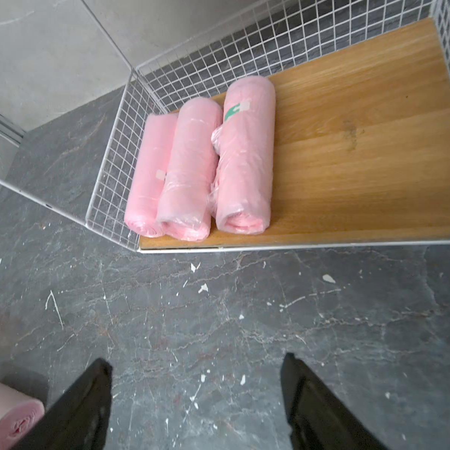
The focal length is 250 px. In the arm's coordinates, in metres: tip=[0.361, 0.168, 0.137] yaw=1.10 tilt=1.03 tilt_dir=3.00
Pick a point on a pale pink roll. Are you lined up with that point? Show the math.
Pale pink roll: at (155, 149)
Where the gripper would land if lowered vertically: (280, 368)
Error right in the image ≈ -0.096 m
Error up in the image ≈ 0.199 m
Image right, in the arm's axes = (cos(yaw), sin(yaw)) = (cos(1.10), sin(1.10)) = (0.454, 0.891)
Image up, in the arm's axes = (-sin(yaw), cos(yaw)) = (-0.891, 0.454)
Move = error right × image right + error up × image up = -0.096 × (0.454, 0.891) + 0.199 × (-0.891, 0.454) = (-0.221, 0.005) m
Target = tip + move = (0.361, 0.168) + (-0.221, 0.005) = (0.140, 0.173) m
Length of the move = √((-0.221)² + 0.005²) = 0.221 m
Lined up (within 0.02 m)? 0.221 ≥ 0.02, so no
